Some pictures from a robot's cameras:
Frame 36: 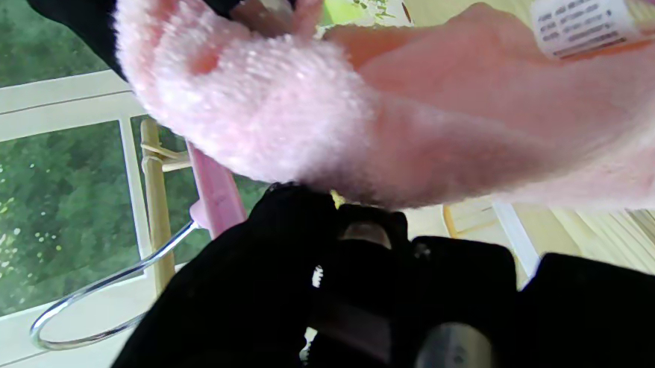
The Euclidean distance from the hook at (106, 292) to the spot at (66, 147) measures 0.198 meters.
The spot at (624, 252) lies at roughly 0.312 meters from the camera.
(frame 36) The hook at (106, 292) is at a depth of 0.430 meters.
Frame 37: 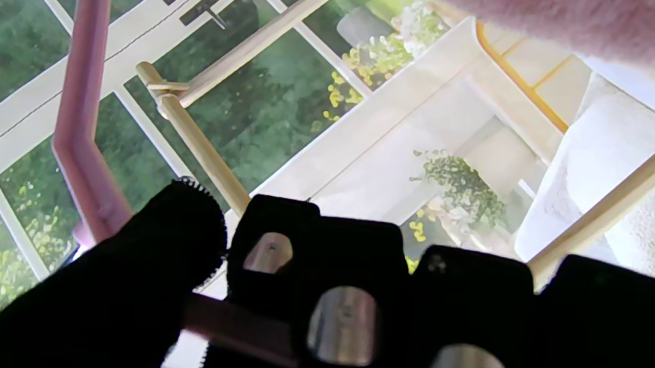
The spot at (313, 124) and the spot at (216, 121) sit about 0.111 meters from each other.
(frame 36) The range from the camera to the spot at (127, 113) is 0.534 meters.
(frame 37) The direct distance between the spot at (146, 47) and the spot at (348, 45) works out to 0.248 meters.
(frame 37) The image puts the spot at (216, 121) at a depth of 0.463 meters.
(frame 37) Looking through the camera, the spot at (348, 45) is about 0.496 meters away.
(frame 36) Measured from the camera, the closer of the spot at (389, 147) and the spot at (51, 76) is the spot at (389, 147).
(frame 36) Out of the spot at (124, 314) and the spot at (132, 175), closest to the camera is the spot at (124, 314).
